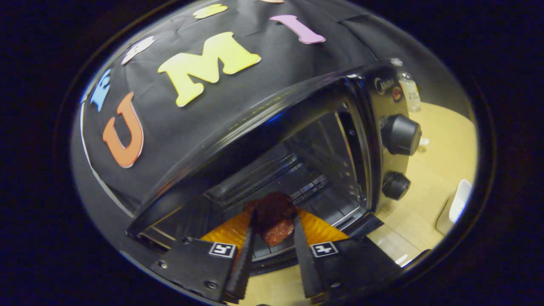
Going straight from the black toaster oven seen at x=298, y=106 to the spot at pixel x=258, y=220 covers 0.121 m.
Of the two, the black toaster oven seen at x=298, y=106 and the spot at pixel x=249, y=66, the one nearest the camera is the black toaster oven seen at x=298, y=106.
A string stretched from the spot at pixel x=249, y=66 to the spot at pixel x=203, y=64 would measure 0.189 m.
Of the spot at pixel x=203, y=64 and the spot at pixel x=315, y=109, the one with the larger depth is the spot at pixel x=203, y=64.
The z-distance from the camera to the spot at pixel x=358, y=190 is 0.124 m.
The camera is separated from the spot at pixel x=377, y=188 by 0.099 m.
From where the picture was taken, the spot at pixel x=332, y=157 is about 0.138 m away.
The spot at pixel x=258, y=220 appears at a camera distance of 0.120 m.
